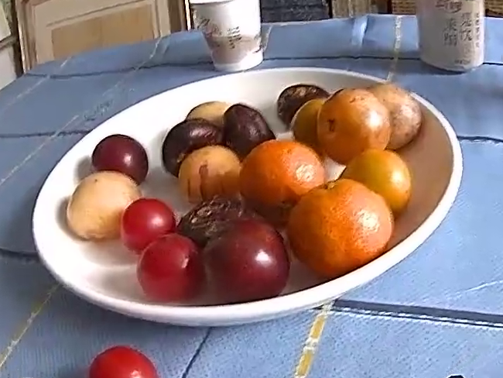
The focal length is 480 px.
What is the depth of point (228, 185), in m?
0.271
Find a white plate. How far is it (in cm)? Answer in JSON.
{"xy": [97, 270], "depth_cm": 25.0}
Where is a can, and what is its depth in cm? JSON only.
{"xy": [449, 1], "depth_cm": 35.3}
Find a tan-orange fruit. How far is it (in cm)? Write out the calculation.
Location: (342, 221)
Edge pixels: (291, 250), (386, 203)
Span in pixels = √((386 - 291)² + (250 - 203)²) = 106 px
True span ≈ 4.7 cm
Depth = focal length × true span / span in pixels = 480 × 4.7 / 106 = 21.3 cm
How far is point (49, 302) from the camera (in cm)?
26.2
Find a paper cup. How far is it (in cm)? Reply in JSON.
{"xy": [226, 15], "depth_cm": 44.0}
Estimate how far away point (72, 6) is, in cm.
129.0
